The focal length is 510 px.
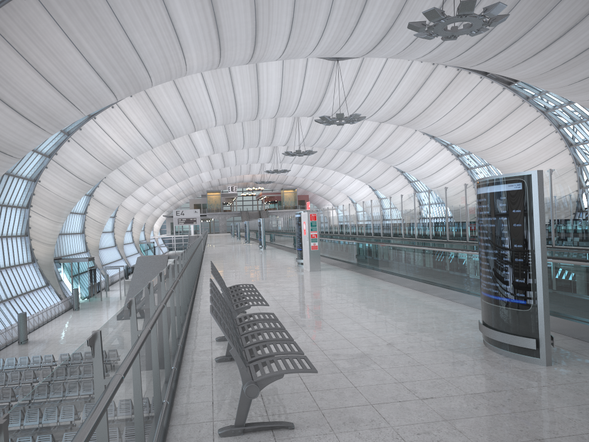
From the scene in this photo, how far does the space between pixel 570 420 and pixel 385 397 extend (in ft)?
4.43

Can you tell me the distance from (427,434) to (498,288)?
236 centimetres

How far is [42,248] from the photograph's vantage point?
4292cm

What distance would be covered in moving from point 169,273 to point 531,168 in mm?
50580

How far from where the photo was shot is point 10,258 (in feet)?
124

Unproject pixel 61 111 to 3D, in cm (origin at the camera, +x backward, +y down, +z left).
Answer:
(-2631, -562, 1203)

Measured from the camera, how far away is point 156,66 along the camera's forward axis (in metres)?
26.9

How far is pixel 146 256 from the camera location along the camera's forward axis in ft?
93.4

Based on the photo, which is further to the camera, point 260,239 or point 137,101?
point 137,101

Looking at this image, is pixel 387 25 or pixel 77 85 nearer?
pixel 77 85

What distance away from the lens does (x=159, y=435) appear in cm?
331

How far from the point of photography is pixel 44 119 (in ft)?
85.2

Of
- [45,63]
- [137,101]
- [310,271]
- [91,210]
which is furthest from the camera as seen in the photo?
[91,210]

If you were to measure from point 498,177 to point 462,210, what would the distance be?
6.72m

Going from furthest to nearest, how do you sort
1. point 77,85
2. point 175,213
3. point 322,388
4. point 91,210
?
point 91,210 → point 175,213 → point 77,85 → point 322,388

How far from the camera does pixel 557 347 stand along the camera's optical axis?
5.56 meters

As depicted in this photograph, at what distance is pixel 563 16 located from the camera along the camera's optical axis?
89.4 feet

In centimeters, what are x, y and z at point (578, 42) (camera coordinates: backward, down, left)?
(-2887, -1011, -1610)

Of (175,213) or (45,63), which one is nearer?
(45,63)

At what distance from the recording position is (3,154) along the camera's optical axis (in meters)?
26.0

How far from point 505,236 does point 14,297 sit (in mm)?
37712

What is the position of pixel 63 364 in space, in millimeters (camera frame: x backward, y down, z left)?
(-1635, 460, 740)

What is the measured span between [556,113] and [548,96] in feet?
8.75
